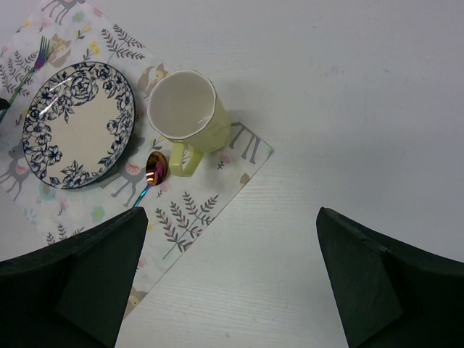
The true width of the pale yellow-green mug seen at (x=185, y=110) is 76 millimeters.
Of the fork seen at (x=44, y=50) and the pale yellow-green mug seen at (x=185, y=110), the camera is farther from the fork.
The real-world distance between the pale yellow-green mug seen at (x=185, y=110) and the fork seen at (x=44, y=50) is approximately 372 millimeters.
